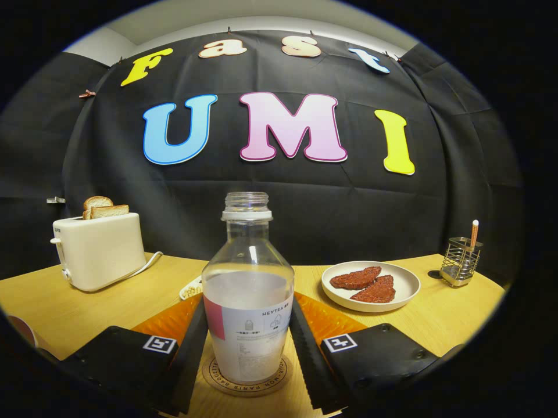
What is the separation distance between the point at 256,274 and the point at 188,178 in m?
0.572

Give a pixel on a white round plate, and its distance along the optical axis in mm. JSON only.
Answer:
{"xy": [404, 280], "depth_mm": 307}

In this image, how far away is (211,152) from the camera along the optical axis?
1.854 ft

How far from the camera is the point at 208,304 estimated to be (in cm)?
9.6

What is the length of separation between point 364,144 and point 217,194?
0.527 m

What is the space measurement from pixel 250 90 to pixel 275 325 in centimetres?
74.0

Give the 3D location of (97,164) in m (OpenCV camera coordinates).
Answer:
(-0.827, -0.259, 0.558)

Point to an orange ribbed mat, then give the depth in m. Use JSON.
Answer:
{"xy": [333, 322], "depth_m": 0.091}

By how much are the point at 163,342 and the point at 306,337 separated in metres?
0.072

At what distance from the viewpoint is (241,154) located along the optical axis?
0.566 meters

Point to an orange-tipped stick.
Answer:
[474,232]

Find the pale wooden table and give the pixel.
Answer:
[66,307]

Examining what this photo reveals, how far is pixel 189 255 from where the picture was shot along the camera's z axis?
58.2cm

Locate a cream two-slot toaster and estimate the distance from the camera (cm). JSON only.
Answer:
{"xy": [99, 249], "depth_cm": 23.8}

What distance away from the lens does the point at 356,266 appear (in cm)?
40.1

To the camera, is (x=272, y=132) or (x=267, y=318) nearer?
(x=267, y=318)

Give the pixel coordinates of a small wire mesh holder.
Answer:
(460, 261)

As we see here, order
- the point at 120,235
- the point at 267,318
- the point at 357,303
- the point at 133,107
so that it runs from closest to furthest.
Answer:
the point at 267,318 → the point at 357,303 → the point at 120,235 → the point at 133,107

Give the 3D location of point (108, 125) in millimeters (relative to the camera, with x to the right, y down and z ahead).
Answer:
(-789, -488, 545)

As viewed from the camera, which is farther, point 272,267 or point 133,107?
point 133,107

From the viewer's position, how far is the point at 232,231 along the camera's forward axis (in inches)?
4.22

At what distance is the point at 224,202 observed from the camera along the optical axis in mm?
575

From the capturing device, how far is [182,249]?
1.907 ft
